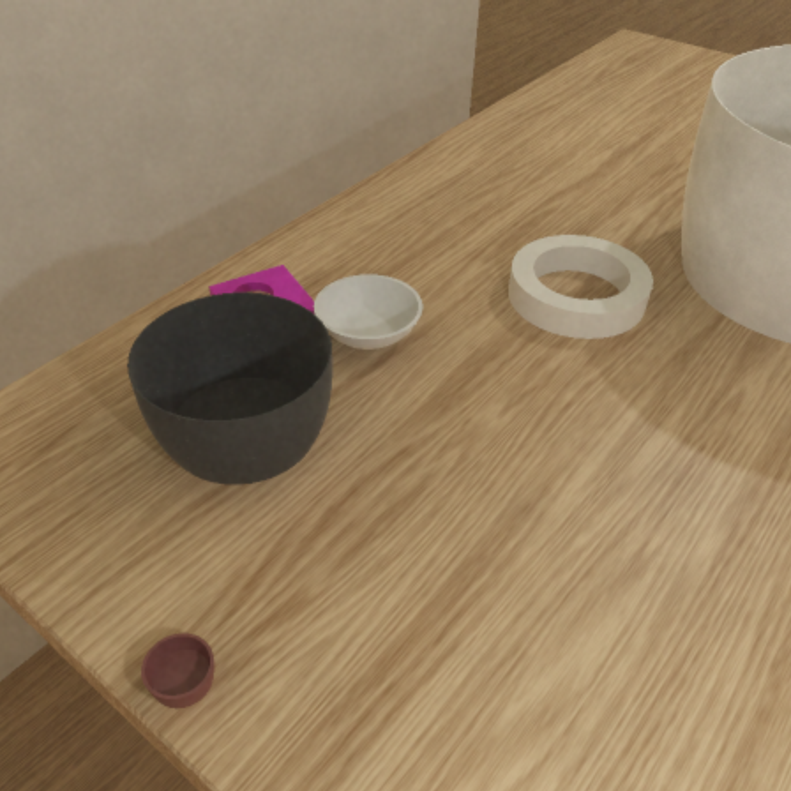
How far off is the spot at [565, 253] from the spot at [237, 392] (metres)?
0.302m.
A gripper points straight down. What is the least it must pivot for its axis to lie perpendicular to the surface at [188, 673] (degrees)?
0 deg.
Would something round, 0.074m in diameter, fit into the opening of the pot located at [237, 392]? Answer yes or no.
Yes.
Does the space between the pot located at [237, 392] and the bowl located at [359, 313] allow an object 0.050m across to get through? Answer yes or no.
No.
